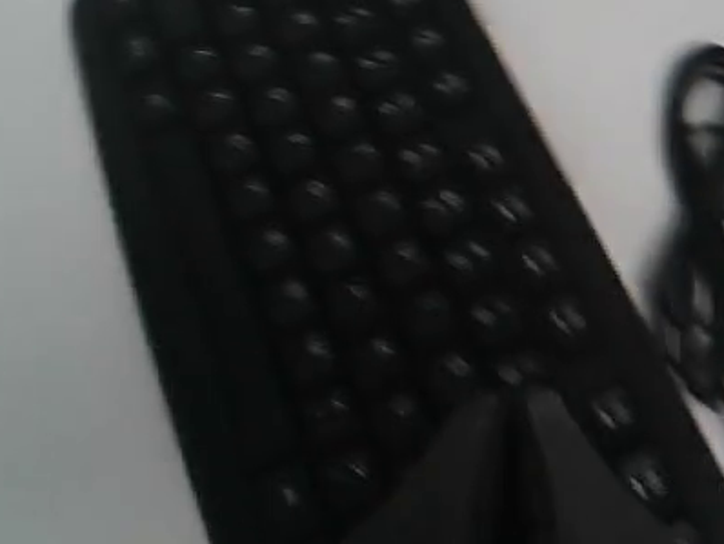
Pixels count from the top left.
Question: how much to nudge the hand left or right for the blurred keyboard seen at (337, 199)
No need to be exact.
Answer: For the blurred keyboard seen at (337, 199): 5 cm left.

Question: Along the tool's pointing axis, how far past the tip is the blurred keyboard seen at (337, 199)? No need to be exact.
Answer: 18 cm more.

